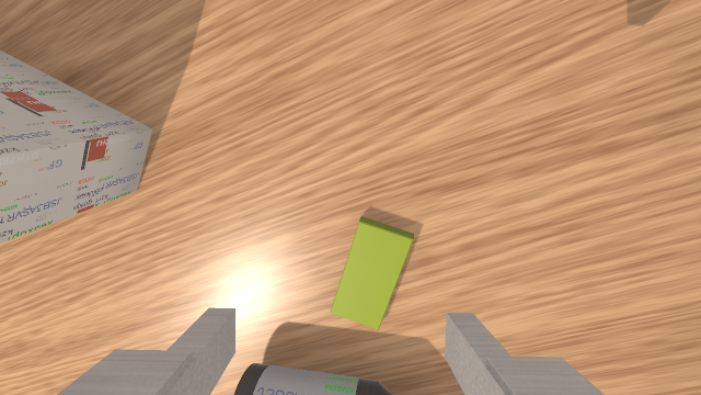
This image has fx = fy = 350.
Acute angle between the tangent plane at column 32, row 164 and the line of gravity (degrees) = 0
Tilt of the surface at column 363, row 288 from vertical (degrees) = 90
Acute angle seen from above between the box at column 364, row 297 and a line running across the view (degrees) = 74
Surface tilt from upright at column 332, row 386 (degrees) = 4
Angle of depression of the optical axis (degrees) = 70
